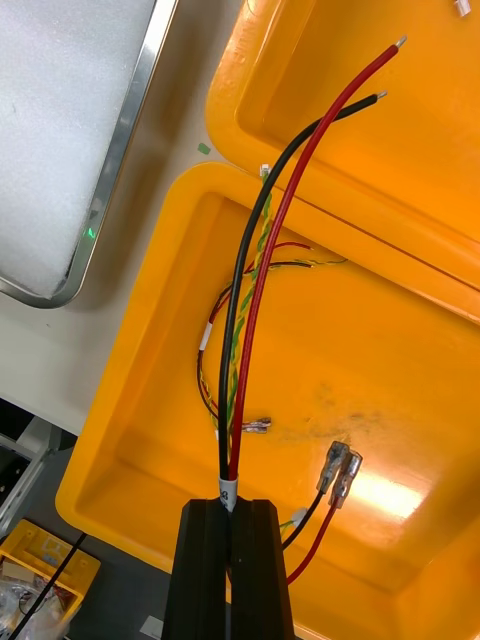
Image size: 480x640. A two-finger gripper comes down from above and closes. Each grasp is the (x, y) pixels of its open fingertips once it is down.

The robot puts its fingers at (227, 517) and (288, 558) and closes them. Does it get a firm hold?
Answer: No

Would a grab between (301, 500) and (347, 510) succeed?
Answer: No

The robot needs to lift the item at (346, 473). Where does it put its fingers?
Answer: [[287, 473], [364, 494]]

